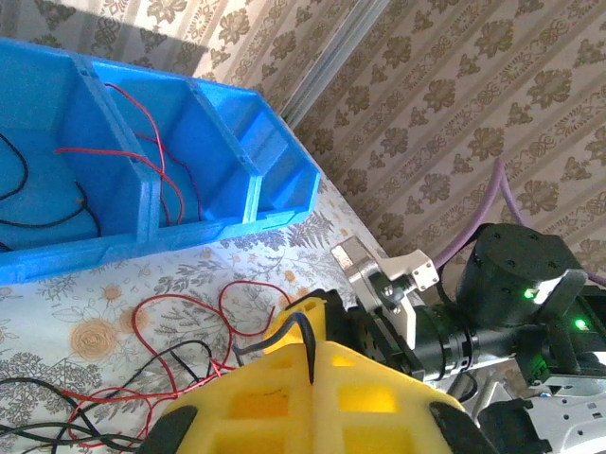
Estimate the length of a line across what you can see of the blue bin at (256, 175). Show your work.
Actual span ≈ 38.6 cm
Opposite edges: (26, 161), (311, 161)
Span in pixels = 311 − 26 = 285 px
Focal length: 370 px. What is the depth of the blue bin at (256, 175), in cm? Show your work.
Distance from the camera = focal length × actual span / span in pixels = 370 × 38.6 / 285 = 50.1 cm
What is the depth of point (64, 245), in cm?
33.6
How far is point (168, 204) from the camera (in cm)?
51.6
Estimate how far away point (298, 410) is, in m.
0.06
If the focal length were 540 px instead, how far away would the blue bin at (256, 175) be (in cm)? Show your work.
Distance from the camera = focal length × actual span / span in pixels = 540 × 38.6 / 285 = 73.1 cm
